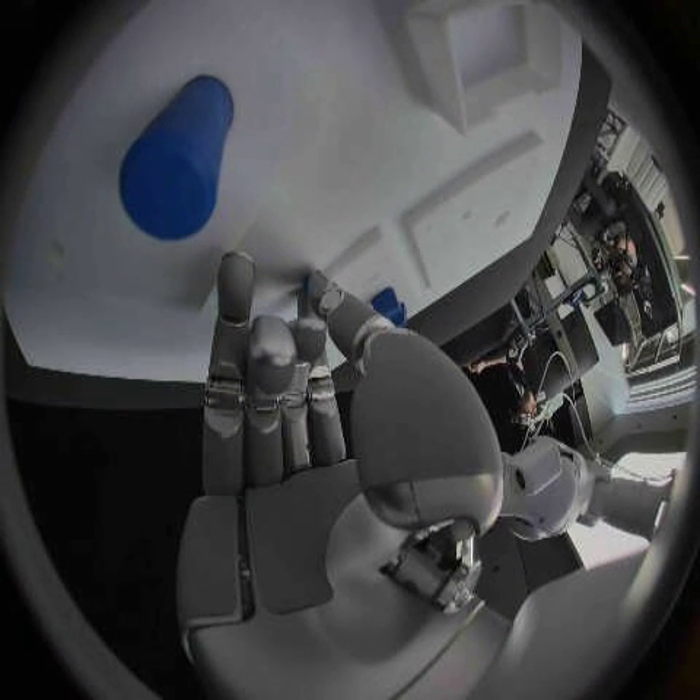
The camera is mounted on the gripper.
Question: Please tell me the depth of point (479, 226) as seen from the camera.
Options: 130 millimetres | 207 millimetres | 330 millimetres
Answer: 130 millimetres

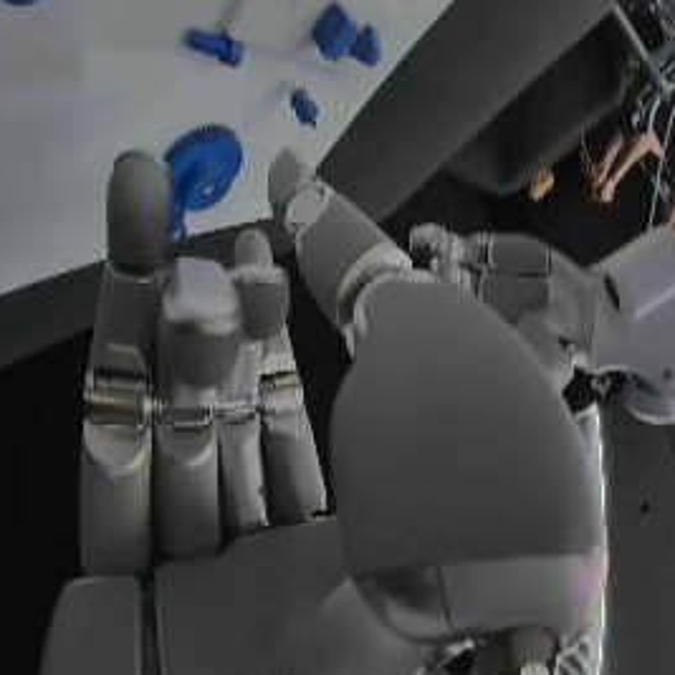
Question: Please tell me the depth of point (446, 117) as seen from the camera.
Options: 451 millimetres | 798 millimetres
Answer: 451 millimetres

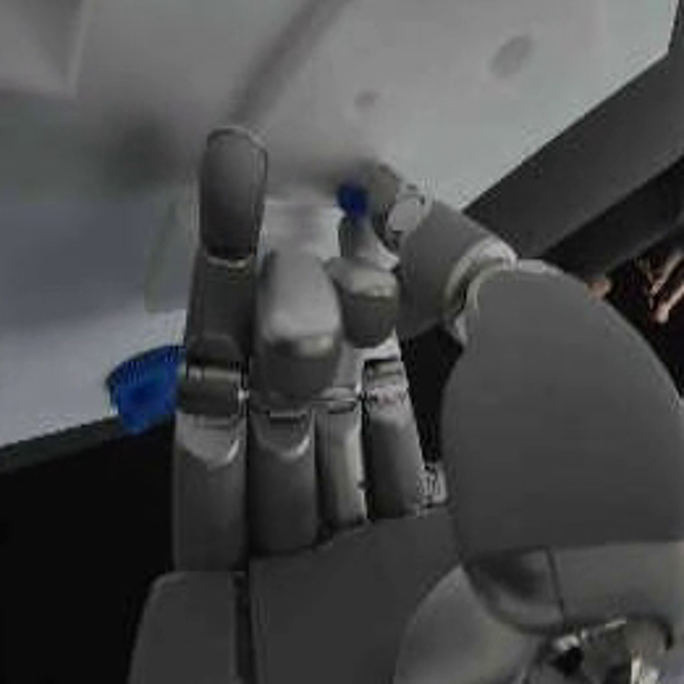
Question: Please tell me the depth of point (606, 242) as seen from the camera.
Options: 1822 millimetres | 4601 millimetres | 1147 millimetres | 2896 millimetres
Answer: 1147 millimetres

